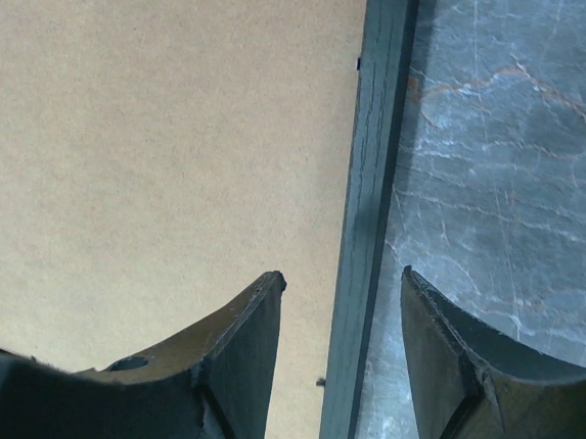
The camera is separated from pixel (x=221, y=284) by 8.9 in.
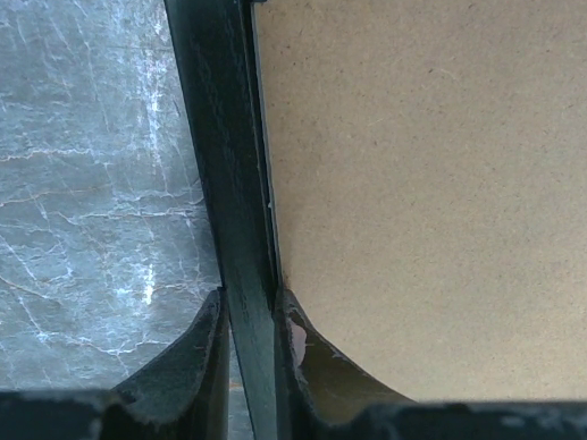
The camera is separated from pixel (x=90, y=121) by 4.9 in.
